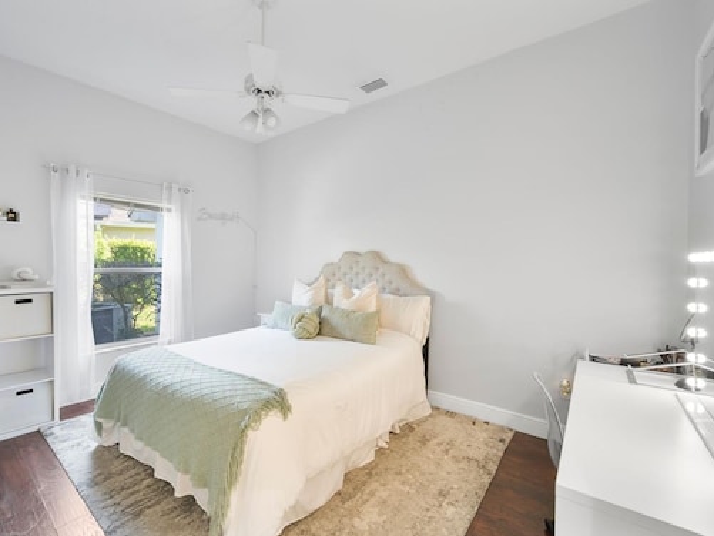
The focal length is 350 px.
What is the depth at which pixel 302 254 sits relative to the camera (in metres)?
4.21

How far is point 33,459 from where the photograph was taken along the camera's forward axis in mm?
2202

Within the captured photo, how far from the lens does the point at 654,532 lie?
0.84 meters

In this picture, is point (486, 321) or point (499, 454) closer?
point (499, 454)

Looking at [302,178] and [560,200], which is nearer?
[560,200]

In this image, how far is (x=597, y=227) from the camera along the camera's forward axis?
2.56 meters

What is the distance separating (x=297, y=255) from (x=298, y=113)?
1636mm

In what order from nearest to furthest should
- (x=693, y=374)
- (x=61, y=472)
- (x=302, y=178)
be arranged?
(x=693, y=374) → (x=61, y=472) → (x=302, y=178)

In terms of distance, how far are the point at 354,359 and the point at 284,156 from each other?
297 centimetres

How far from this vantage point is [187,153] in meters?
3.83

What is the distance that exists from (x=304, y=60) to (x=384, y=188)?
135 cm

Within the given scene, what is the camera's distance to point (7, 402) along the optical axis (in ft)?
7.99

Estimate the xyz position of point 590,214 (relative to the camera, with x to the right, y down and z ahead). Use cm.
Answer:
(162, -38, 259)

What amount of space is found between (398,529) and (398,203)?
253 cm

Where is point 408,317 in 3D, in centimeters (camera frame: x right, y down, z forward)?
(43, 42, 314)

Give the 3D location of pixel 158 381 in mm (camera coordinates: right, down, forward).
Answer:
(-1176, 665, 2003)

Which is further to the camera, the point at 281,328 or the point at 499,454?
the point at 281,328

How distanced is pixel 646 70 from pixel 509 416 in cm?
258

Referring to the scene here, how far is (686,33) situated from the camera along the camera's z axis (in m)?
2.24

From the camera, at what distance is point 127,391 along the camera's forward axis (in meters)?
2.14

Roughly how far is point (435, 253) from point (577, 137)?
1333 mm

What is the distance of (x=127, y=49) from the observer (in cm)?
251

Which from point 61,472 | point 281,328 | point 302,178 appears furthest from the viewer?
point 302,178
